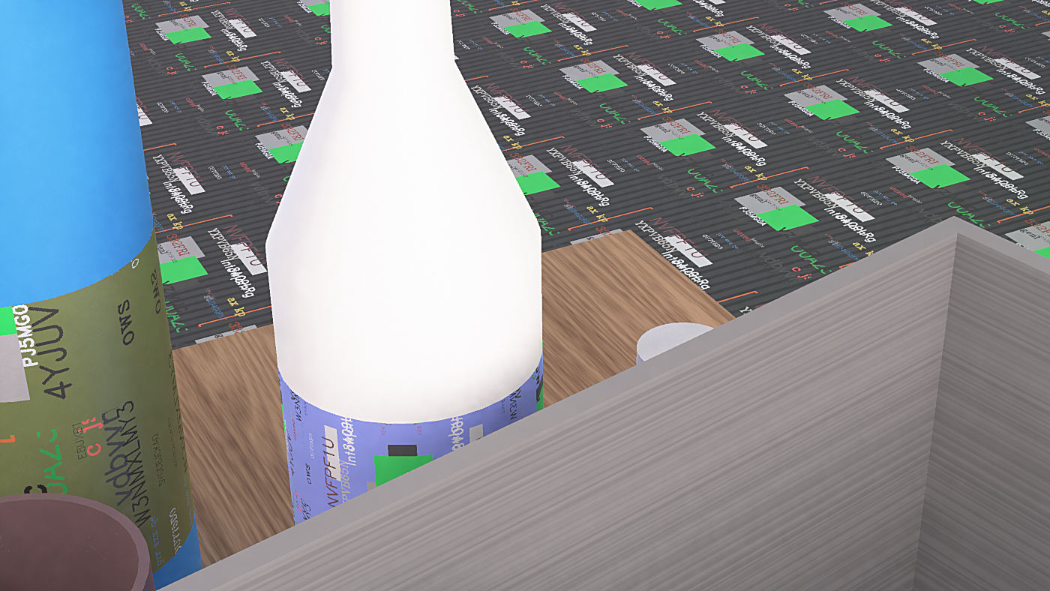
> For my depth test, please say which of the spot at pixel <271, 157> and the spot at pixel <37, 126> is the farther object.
The spot at pixel <271, 157>.
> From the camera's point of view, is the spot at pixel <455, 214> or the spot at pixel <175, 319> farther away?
The spot at pixel <175, 319>.
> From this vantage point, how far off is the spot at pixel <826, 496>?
Roughly 52.2 centimetres.
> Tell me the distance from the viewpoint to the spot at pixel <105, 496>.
Roughly 55.6 centimetres.
